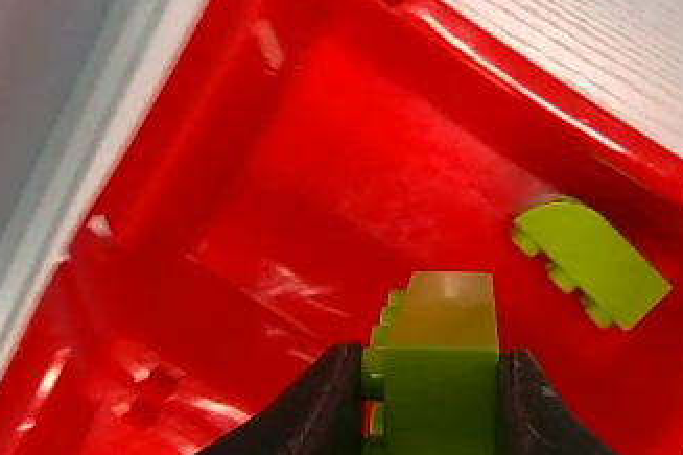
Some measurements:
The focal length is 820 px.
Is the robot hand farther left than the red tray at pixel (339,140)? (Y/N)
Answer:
N
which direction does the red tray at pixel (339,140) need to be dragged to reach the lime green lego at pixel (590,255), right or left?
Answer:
right
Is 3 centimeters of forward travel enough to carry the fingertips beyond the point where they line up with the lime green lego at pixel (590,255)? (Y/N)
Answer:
N
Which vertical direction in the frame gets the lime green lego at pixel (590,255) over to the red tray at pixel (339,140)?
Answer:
up
